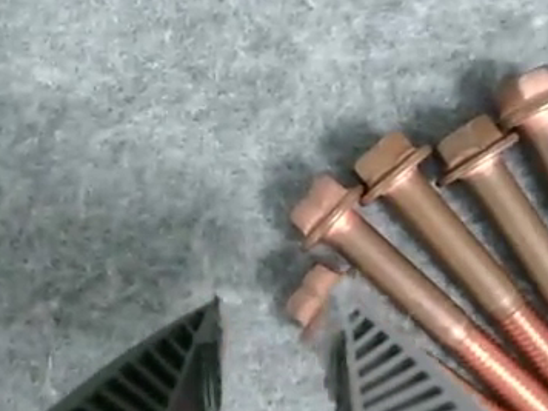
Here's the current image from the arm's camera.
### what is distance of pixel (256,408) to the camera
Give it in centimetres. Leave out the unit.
16.5

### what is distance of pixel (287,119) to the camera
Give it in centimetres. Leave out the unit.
17.6

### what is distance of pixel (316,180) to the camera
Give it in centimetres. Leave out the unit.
15.9

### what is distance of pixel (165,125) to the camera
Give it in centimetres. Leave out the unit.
17.8

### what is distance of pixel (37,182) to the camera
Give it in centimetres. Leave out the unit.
17.8

